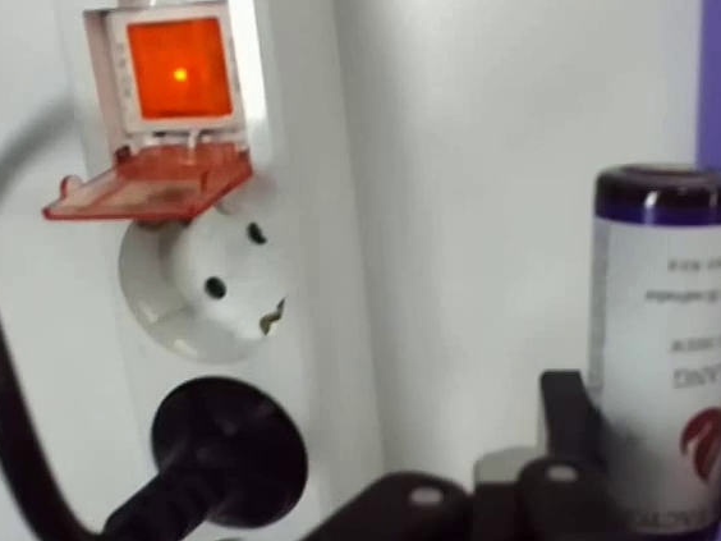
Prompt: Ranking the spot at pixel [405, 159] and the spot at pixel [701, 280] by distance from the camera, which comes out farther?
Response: the spot at pixel [405, 159]

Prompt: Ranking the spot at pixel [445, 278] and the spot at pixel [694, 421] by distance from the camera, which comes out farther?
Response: the spot at pixel [445, 278]

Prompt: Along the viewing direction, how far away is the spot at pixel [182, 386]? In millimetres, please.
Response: 227 mm

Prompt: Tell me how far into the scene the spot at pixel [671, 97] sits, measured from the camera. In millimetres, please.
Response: 212 mm

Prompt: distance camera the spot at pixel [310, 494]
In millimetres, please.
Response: 224 mm

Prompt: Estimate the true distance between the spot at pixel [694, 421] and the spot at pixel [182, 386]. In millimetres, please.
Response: 128 mm

